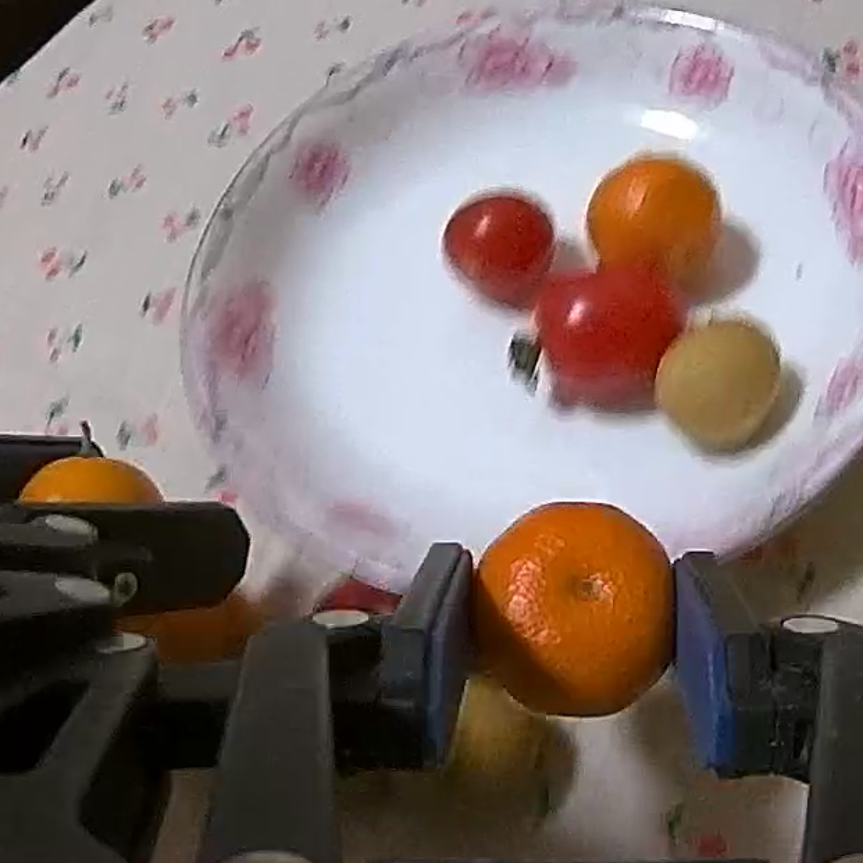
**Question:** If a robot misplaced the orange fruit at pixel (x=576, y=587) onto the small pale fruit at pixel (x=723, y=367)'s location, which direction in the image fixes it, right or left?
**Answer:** Left.

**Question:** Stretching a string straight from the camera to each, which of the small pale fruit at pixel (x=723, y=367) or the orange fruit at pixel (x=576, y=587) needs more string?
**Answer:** The small pale fruit.

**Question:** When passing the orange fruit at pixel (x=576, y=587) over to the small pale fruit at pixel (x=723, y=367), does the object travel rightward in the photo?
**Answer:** Yes.

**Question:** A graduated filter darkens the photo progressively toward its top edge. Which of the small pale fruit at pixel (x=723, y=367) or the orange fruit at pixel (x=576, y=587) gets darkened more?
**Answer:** The small pale fruit.

